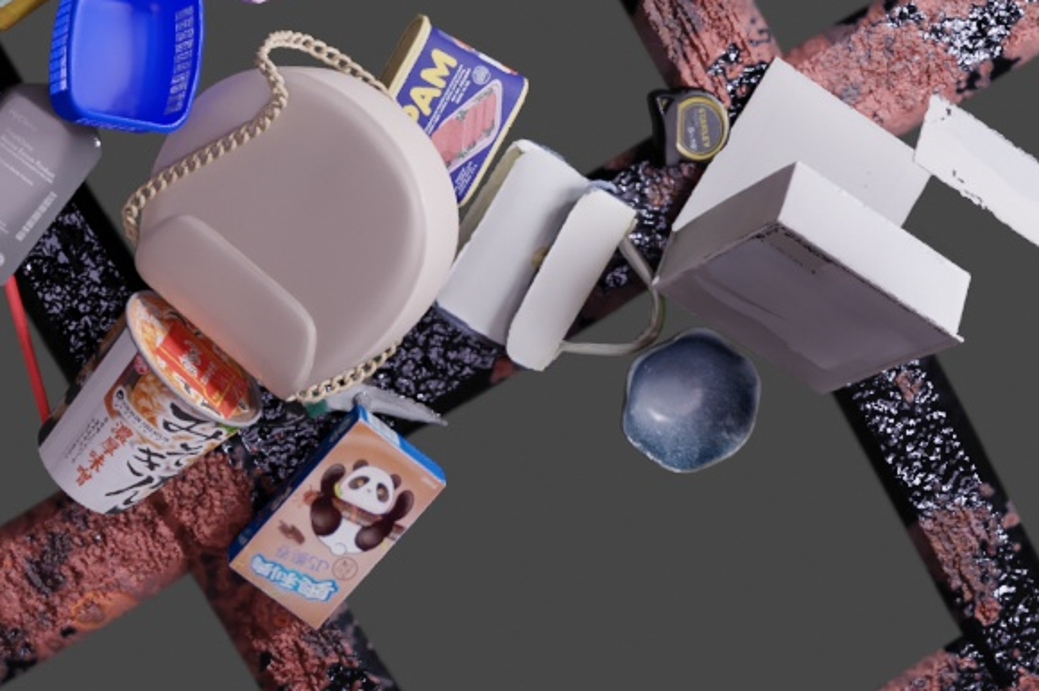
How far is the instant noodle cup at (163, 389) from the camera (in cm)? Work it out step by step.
Endpoints: (207, 337), (71, 498)
Physical size ~ 14.9 cm
Apparent size = sqrt((207 - 71)**2 + (498 - 337)**2) = 211 px
Focal length ~ 1640 px
Distance = focal length * physical size / apparent size = 1640 * 14.9 / 211 = 115.8 cm
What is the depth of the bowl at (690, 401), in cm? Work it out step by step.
Endpoints: (691, 329), (691, 472)
Physical size ~ 11.0 cm
Apparent size = 472 - 329 = 143 px
Distance = focal length * physical size / apparent size = 1640 * 11.0 / 143 = 126.2 cm
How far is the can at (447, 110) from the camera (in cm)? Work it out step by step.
Endpoints: (384, 75), (501, 146)
Physical size ~ 10.1 cm
Apparent size = sqrt((501 - 384)**2 + (146 - 75)**2) = 137 px
Distance = focal length * physical size / apparent size = 1640 * 10.1 / 137 = 120.9 cm
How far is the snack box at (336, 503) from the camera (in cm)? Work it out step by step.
Endpoints: (403, 439), (266, 596)
Physical size ~ 15.6 cm
Apparent size = sqrt((403 - 266)**2 + (596 - 439)**2) = 208 px
Distance = focal length * physical size / apparent size = 1640 * 15.6 / 208 = 123.0 cm
